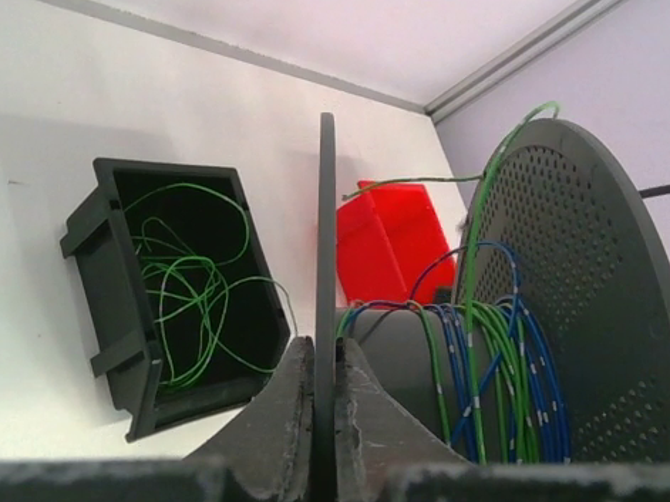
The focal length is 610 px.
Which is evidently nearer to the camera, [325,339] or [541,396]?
[325,339]

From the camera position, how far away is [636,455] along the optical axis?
12.1 cm

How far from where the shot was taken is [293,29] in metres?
0.712

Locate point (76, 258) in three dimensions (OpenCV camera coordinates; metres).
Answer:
(-0.190, 0.006, 0.448)

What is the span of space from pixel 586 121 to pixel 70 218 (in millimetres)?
717

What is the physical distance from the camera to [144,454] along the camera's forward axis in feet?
1.394

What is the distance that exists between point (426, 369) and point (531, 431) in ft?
0.108

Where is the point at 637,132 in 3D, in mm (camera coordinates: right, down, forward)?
(410, -159, 831)

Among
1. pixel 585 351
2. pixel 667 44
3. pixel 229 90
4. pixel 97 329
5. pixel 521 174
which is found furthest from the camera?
pixel 667 44

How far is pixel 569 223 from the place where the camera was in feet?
0.518

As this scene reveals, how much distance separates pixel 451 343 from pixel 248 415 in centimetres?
9.6

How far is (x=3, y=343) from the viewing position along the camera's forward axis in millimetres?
388

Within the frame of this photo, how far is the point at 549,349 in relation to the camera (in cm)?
16.2

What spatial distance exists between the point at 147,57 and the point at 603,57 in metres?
0.624

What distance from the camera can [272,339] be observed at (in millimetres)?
459

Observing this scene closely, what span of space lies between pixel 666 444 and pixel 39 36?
1.789 ft

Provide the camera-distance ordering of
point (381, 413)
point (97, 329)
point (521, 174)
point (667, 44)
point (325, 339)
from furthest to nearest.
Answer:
point (667, 44) > point (97, 329) > point (521, 174) > point (325, 339) > point (381, 413)

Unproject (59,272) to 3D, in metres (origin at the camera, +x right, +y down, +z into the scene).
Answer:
(-0.197, 0.016, 0.435)

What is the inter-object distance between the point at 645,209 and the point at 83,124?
1.548ft

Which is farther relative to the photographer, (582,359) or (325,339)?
(582,359)

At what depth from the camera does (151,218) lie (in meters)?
0.491

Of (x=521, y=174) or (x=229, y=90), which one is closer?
(x=521, y=174)

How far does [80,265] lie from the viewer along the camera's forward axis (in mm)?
443
